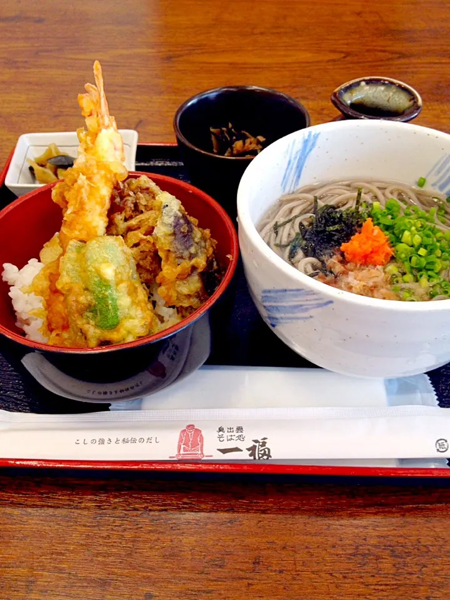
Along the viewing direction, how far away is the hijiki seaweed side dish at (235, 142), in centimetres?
roughly 43.5 centimetres
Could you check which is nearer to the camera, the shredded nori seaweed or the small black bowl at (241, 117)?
the shredded nori seaweed
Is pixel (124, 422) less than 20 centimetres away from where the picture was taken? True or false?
false
